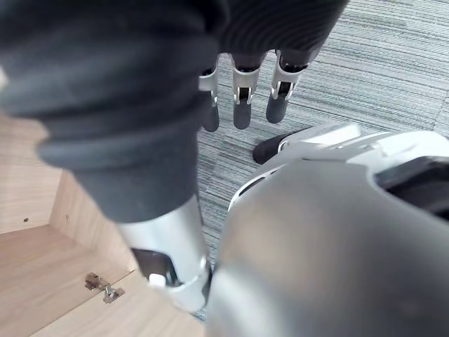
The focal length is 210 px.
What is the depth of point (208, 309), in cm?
8.1
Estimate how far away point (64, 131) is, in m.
0.047
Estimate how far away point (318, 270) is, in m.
0.073
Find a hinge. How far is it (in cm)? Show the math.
Pixel: (94, 282)
Endpoints: (85, 279), (117, 297)
Apparent size = sqrt((117 - 85)^2 + (297 - 279)^2) = 37 px
Physical size ≈ 9.5 cm
Depth = focal length * physical size / apparent size = 210 * 9.5 / 37 = 53.9 cm
